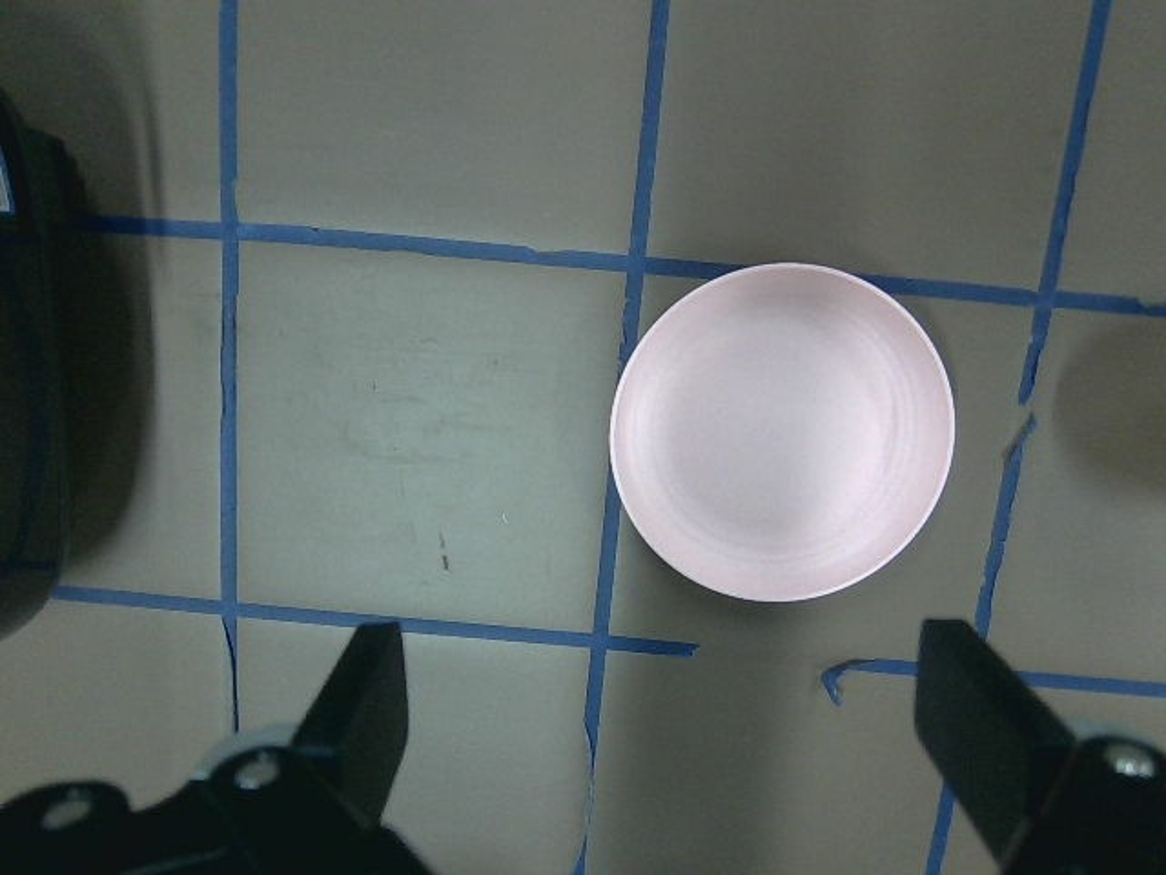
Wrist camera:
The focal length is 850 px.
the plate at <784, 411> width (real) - 19 cm
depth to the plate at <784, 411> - 51 cm
